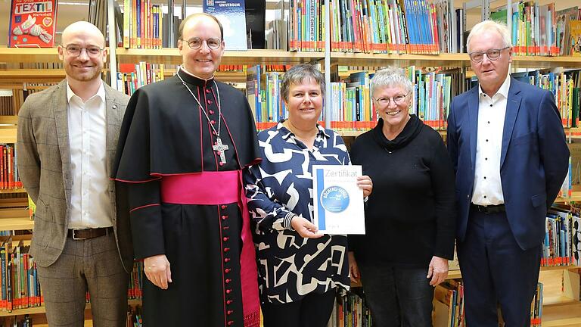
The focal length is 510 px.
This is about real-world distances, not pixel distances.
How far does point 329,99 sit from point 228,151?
1.18 m

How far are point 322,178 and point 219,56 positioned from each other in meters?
0.72

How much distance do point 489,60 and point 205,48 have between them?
4.66 ft

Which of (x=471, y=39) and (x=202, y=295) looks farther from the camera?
(x=471, y=39)

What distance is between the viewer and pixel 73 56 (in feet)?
7.47

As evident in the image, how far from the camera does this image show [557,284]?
4777 mm

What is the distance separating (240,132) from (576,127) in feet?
8.71

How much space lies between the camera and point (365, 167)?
2695mm

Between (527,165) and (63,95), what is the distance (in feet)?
7.31

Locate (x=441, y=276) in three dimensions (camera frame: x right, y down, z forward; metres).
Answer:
(0.76, 0.57, 2.59)

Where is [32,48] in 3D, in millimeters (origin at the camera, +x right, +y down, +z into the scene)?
(-1482, -657, 2938)

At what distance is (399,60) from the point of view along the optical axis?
351 cm

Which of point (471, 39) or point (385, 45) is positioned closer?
point (471, 39)

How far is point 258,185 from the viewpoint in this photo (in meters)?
2.39

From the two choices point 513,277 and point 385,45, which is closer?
point 513,277

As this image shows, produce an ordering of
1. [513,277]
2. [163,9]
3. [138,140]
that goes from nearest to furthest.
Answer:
[138,140] → [513,277] → [163,9]

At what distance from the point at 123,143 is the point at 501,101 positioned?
187 centimetres

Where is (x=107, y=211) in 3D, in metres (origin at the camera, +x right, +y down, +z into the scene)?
(-0.83, 0.22, 2.32)

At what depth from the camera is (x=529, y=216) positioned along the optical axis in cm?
254

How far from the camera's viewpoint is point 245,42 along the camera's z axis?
317 cm

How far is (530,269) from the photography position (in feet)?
8.56

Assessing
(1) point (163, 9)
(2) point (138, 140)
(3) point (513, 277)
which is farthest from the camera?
(1) point (163, 9)

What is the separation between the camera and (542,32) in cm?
361
